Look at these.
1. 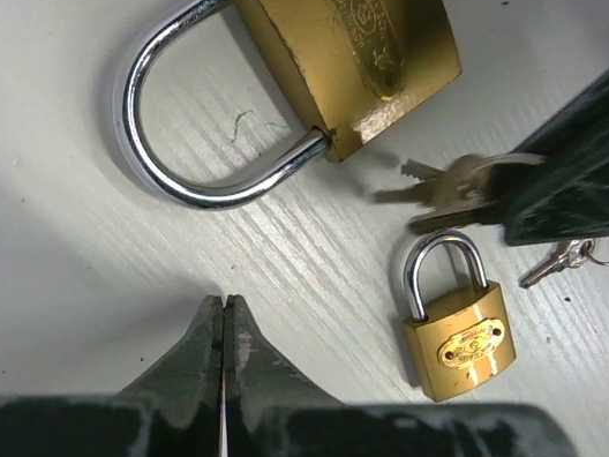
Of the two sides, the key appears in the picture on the right.
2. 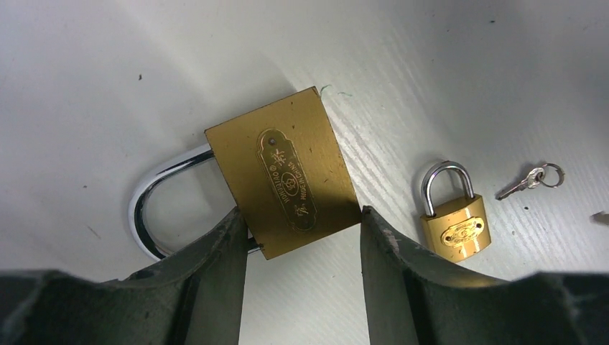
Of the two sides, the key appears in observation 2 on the right.
